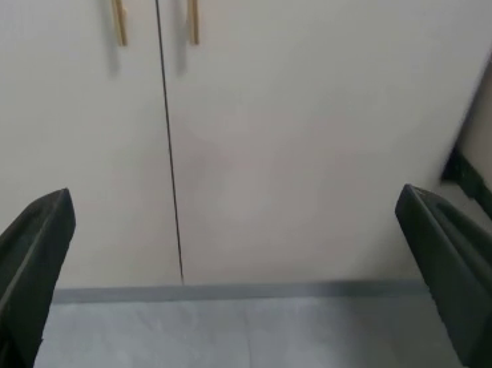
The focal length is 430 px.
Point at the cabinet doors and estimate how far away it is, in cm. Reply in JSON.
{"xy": [315, 110], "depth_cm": 57.8}
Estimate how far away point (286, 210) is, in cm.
69.9
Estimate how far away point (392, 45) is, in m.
0.522
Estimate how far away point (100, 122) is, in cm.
57.2
